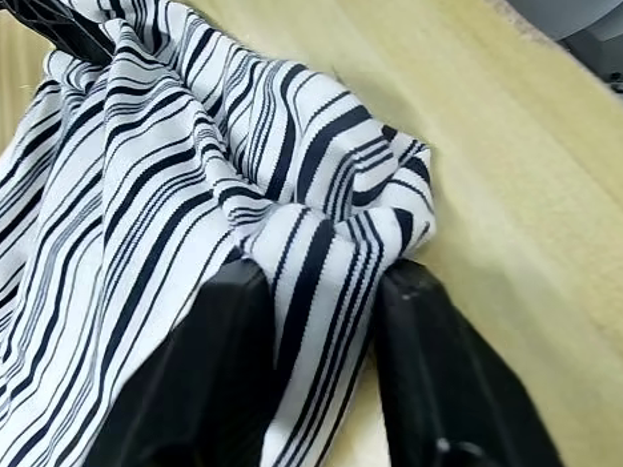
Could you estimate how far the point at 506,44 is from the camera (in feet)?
0.321

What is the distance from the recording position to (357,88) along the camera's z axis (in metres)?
0.117

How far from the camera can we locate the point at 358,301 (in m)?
0.080

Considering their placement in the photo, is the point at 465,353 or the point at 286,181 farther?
the point at 286,181

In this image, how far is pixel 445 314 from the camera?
0.219 ft

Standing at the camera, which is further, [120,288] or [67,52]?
[67,52]

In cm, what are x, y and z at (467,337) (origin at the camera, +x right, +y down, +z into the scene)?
(2.6, 1.7, 6.4)

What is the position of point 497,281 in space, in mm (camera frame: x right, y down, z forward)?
(41, 10, 85)

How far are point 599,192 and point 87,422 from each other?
6.15 inches

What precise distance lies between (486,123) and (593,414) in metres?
0.066

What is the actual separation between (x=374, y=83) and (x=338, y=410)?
3.41 inches

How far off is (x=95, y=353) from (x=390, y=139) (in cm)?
11.2

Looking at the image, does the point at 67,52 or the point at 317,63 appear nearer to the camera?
the point at 317,63

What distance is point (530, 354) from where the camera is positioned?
8.0 centimetres

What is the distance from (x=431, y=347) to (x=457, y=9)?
0.092 m

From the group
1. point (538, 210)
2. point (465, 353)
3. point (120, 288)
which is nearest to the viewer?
point (465, 353)

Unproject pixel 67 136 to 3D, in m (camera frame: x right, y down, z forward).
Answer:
(-0.094, -0.037, 0.163)

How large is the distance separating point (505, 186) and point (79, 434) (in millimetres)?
146

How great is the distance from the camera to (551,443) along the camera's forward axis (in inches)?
2.09

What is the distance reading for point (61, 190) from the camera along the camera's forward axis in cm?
15.9

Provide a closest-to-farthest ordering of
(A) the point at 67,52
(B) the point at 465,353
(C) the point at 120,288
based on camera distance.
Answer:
(B) the point at 465,353 → (C) the point at 120,288 → (A) the point at 67,52

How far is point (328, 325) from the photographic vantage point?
0.264 ft

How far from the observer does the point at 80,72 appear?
17.5cm
